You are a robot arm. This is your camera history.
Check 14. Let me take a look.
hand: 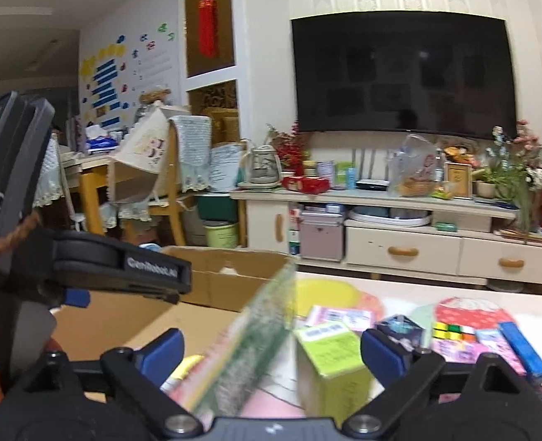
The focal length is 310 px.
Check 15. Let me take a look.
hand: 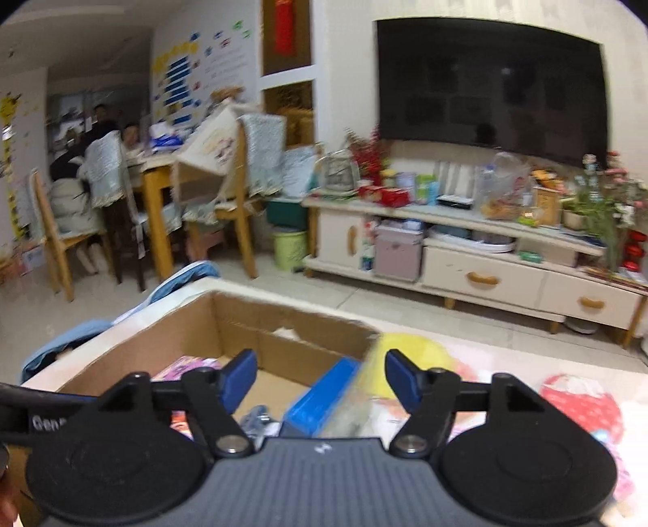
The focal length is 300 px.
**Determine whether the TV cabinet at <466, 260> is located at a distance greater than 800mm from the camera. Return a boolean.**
true

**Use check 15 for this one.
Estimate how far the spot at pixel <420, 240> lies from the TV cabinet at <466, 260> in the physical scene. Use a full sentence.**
In the real scene, the TV cabinet at <466, 260> and the spot at pixel <420, 240> are separated by 209mm, point to point.

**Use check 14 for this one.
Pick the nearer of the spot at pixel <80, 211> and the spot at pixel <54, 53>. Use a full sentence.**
Measured from the camera, the closer of the spot at pixel <80, 211> and the spot at pixel <54, 53> is the spot at pixel <80, 211>.

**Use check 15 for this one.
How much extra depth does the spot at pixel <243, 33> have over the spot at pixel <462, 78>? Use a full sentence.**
The depth gap between the spot at pixel <462, 78> and the farther spot at pixel <243, 33> is 402mm.

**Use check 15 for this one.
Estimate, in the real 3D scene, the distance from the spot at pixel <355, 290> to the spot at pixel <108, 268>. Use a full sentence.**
A straight line from the spot at pixel <355, 290> to the spot at pixel <108, 268> would be 1596mm long.

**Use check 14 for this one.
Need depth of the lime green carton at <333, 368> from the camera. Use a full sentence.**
The lime green carton at <333, 368> has a depth from the camera of 213mm.

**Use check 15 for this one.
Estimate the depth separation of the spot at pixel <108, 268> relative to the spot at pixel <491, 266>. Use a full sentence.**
The spot at pixel <108, 268> is more remote from the camera than the spot at pixel <491, 266> by 567mm.

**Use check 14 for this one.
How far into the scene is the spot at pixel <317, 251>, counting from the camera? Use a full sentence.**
The spot at pixel <317, 251> is at a depth of 1427mm.

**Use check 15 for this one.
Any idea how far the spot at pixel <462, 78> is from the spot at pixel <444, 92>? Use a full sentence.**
The direct distance between the spot at pixel <462, 78> and the spot at pixel <444, 92> works out to 122mm.

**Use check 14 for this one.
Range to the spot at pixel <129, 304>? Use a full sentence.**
Seen from the camera, the spot at pixel <129, 304> lies at a depth of 382mm.

